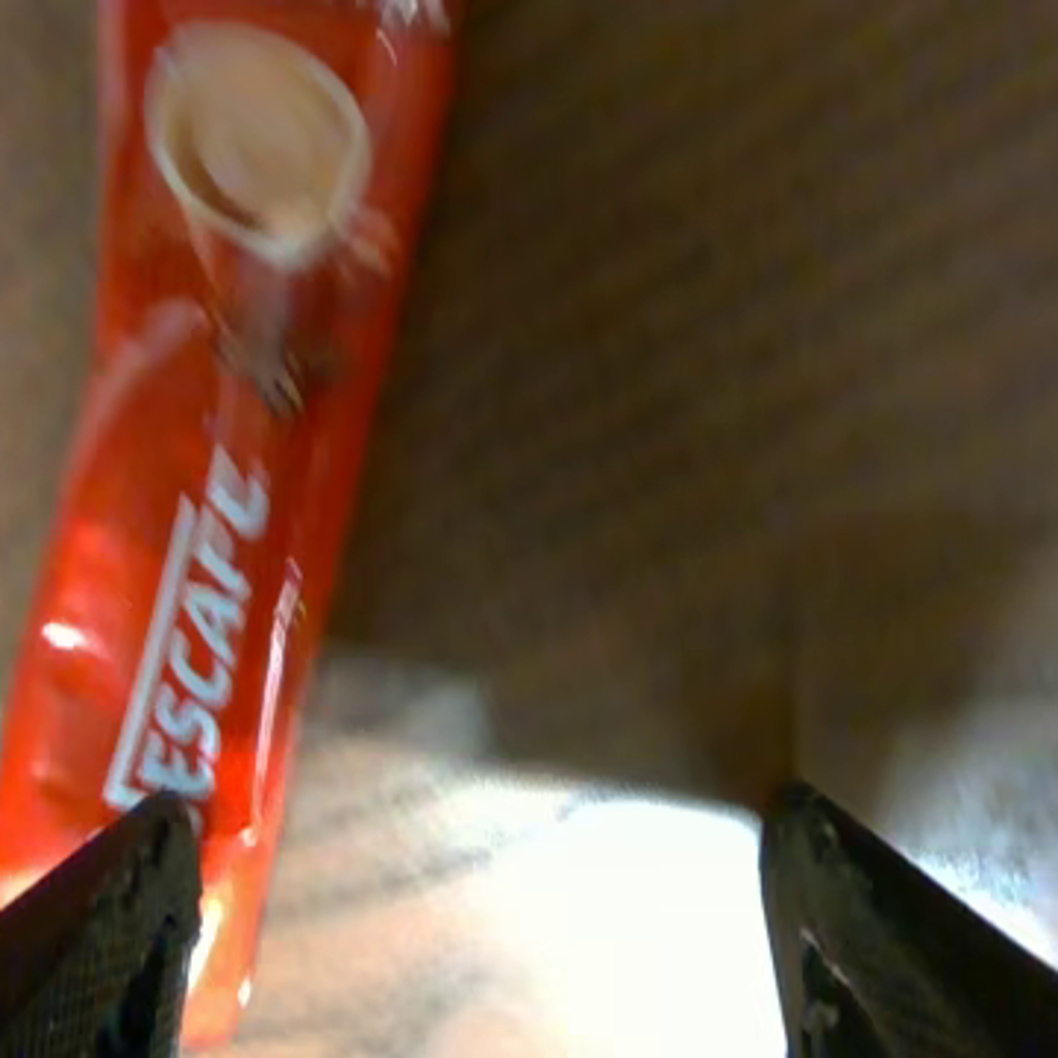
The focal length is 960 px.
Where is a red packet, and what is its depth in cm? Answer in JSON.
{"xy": [274, 98], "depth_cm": 7.5}
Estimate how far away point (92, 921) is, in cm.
7.1
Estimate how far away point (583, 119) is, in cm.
7.9
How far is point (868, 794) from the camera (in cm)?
9.3
